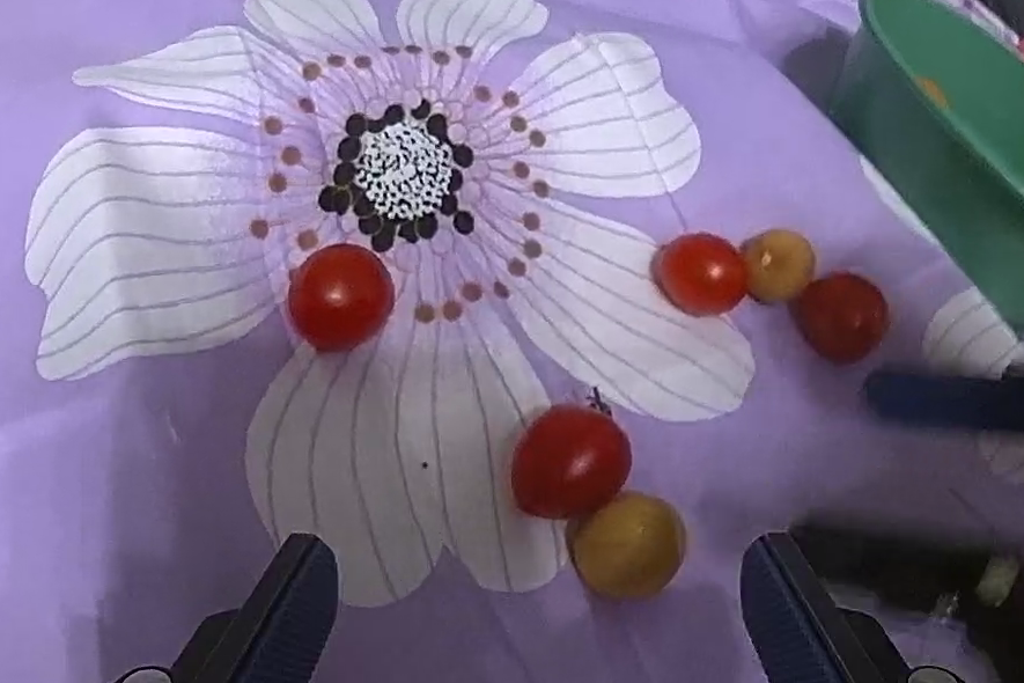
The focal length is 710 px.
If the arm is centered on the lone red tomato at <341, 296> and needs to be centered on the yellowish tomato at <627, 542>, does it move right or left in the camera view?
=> Right.
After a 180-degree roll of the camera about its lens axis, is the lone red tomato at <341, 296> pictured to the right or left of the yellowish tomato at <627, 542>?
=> Right.
